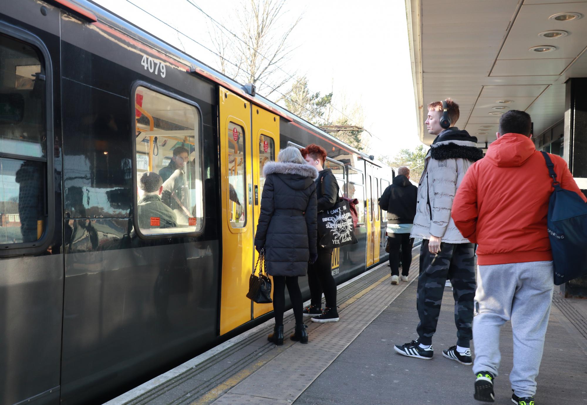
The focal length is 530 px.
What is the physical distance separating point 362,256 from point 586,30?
18.2ft

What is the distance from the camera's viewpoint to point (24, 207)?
2576 millimetres

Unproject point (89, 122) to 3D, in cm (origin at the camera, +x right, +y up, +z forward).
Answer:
(-117, 46, 302)

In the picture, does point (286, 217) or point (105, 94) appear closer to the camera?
point (105, 94)

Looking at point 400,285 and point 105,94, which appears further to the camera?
point 400,285

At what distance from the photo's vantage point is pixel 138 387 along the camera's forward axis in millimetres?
3273

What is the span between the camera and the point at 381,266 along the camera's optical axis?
11.1 m

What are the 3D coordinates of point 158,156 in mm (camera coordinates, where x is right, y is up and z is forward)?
(-954, 324, 3732)

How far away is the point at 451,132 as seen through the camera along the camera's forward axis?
157 inches

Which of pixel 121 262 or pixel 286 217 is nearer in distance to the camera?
pixel 121 262

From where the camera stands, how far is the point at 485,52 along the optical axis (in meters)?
7.23

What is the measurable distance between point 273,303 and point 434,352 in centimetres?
142

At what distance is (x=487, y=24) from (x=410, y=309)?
3433 millimetres

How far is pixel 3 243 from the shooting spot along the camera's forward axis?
2445 millimetres

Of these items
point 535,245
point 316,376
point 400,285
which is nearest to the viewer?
point 535,245

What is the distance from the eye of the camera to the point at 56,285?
271 centimetres

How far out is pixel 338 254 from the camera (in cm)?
830

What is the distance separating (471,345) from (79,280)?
3415 millimetres

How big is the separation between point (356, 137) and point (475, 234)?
121ft

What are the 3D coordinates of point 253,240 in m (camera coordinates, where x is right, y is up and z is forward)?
(-0.40, -0.38, 5.25)

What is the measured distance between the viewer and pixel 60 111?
9.13ft

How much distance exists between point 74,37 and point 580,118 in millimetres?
7122

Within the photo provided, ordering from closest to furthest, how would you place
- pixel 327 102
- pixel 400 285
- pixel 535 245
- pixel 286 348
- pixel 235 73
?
1. pixel 535 245
2. pixel 286 348
3. pixel 400 285
4. pixel 235 73
5. pixel 327 102
